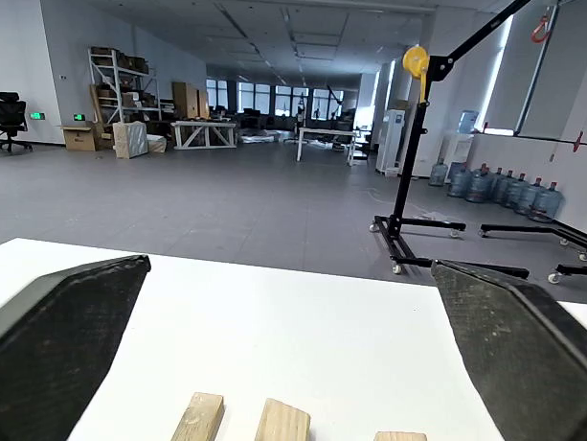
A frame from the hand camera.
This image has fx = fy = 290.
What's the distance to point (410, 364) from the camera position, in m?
0.288

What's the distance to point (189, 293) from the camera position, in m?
0.375

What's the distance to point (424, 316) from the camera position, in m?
0.364

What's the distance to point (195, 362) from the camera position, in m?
0.273

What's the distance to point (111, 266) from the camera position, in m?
0.079

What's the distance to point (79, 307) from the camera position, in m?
0.065

